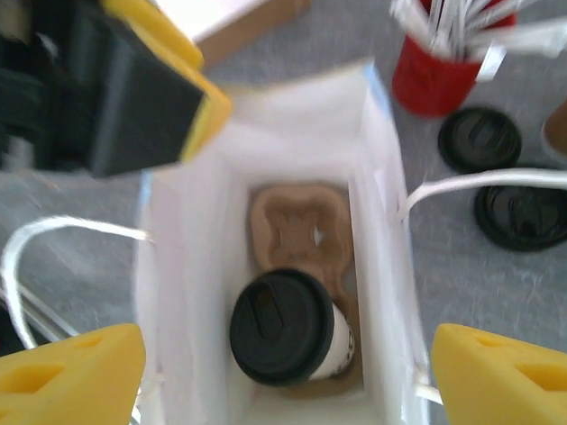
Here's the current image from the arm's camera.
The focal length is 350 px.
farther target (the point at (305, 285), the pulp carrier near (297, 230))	The pulp carrier near (297, 230).
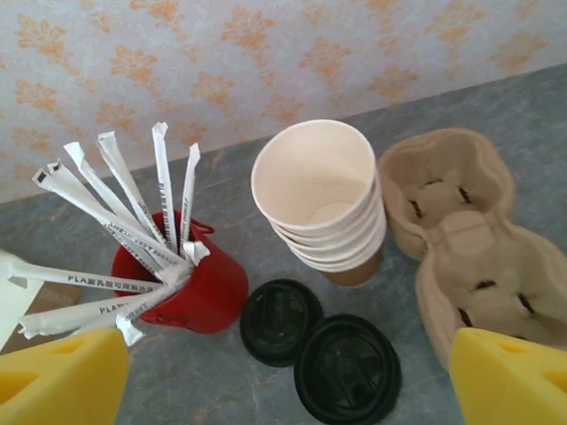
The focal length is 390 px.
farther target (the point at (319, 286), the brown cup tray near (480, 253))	The point at (319, 286).
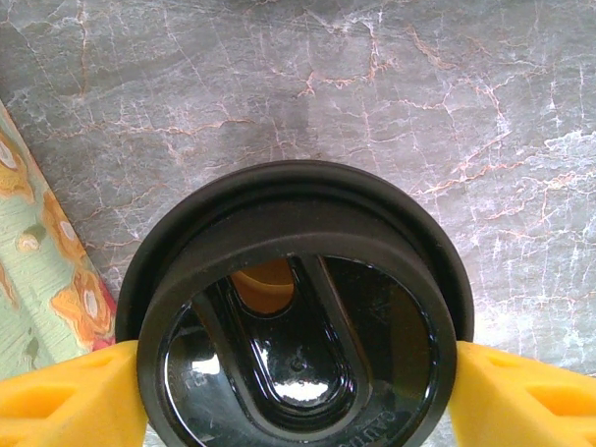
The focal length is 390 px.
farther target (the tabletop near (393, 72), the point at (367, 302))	The tabletop near (393, 72).
